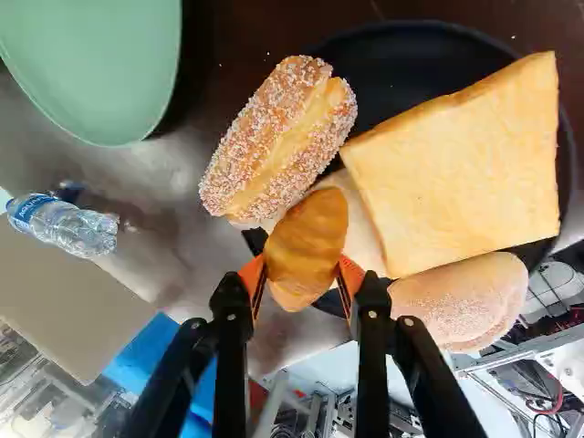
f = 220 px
**Of the smooth pale green round plate at 101,64 and the spot at pixel 206,381, which lies nearer to the camera?**
The smooth pale green round plate at 101,64

**Of the round black plate at 392,77 and the spot at pixel 129,158, which lies nearer to the camera?**
The round black plate at 392,77

**Of the oblong sugar-coated bun at 278,137 and the spot at pixel 95,55, which lies nearer to the camera?**
The oblong sugar-coated bun at 278,137

**Of the spot at pixel 399,111 and the spot at pixel 249,89, which lies nearer to the camera?**
The spot at pixel 399,111

**Estimate the camera's range to the spot at pixel 215,156. In m, please.**
0.138 meters

**What depth does the camera see the spot at pixel 396,35 at (m)?**
0.126 meters

**Could you tell me how far apart the oblong sugar-coated bun at 278,137 and the spot at pixel 129,158 really are (m)?**
0.224 meters

